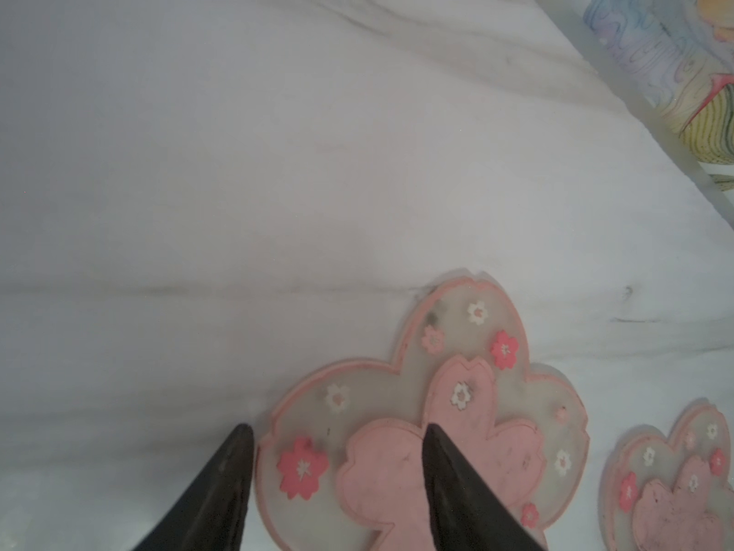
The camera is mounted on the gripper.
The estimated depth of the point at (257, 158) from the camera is 3.7 inches.
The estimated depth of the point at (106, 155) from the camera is 3.0 inches.
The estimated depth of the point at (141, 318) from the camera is 3.2 inches.
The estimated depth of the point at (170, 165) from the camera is 3.3 inches.
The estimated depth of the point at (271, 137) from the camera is 3.8 inches.
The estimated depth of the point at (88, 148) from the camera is 3.0 inches.
